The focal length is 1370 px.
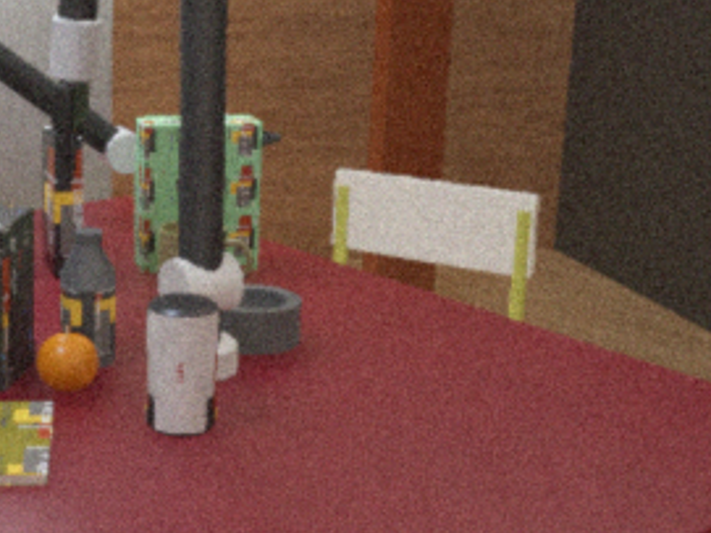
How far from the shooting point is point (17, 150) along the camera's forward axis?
210.5 centimetres

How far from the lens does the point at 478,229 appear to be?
2.77 meters

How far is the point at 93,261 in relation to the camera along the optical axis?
1398 millimetres

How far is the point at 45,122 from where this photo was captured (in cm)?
213.2

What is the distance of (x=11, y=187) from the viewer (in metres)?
2.11

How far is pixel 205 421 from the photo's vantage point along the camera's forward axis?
126.9cm

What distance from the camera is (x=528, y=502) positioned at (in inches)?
46.77

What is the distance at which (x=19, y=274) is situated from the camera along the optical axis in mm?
1354

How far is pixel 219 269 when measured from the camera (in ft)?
4.57
